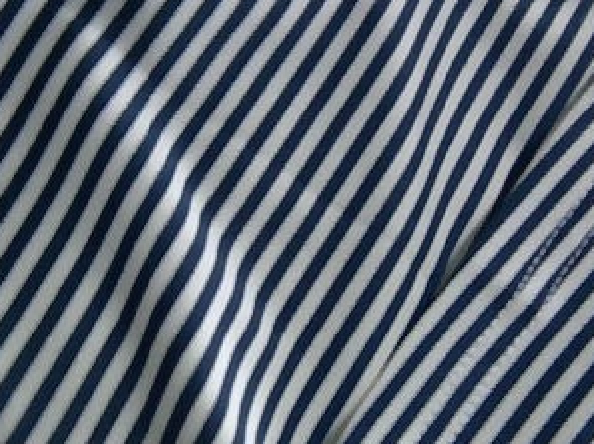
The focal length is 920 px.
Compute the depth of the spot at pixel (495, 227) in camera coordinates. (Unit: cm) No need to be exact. about 21 centimetres
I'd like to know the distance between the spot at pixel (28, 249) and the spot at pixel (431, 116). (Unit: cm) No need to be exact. about 10 centimetres
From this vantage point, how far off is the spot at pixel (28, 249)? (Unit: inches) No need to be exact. about 7 inches
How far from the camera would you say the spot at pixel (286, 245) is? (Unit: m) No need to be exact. about 0.20 metres
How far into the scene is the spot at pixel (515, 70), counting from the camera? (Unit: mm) about 227 millimetres
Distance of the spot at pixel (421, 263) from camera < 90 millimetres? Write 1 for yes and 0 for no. 0
